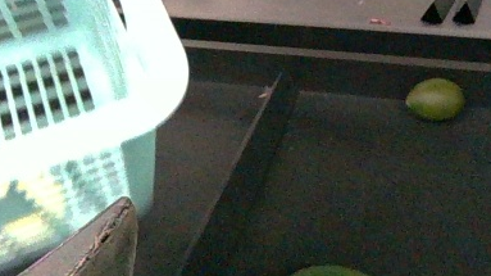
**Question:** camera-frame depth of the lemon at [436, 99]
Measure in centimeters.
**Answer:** 80 cm

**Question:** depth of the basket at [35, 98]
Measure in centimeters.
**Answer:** 44 cm

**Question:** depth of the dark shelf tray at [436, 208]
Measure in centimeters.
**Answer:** 66 cm

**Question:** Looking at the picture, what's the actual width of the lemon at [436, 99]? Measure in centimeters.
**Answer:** 9 cm

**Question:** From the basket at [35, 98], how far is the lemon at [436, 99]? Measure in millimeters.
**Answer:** 567 mm

